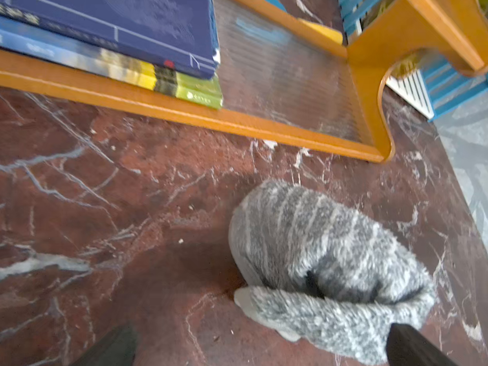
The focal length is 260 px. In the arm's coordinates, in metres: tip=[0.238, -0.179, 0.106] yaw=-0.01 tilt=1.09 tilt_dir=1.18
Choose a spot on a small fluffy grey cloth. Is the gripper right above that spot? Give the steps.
Small fluffy grey cloth: pixel (337, 282)
Going straight down, the gripper lands at: (170, 339)
Offset right in the image: about 0.071 m
Offset up in the image: about 0.028 m
Image right, in the arm's axes = (cos(yaw), sin(yaw)) = (cos(-0.01), sin(-0.01)) = (1.000, -0.010)
Image up, in the arm's axes = (-sin(yaw), cos(yaw)) = (0.010, 1.000)
Move = offset right * image right + offset up * image up = 0.071 * (1.000, -0.010) + 0.028 * (0.010, 1.000) = (0.071, 0.027) m
Goal = tip + move = (0.238, -0.179) + (0.071, 0.027) = (0.309, -0.152) m
Distance to move = sqrt(0.071^2 + 0.027^2) = 0.076 m
Lined up (within 0.02 m)? 0.076 >= 0.02, so no
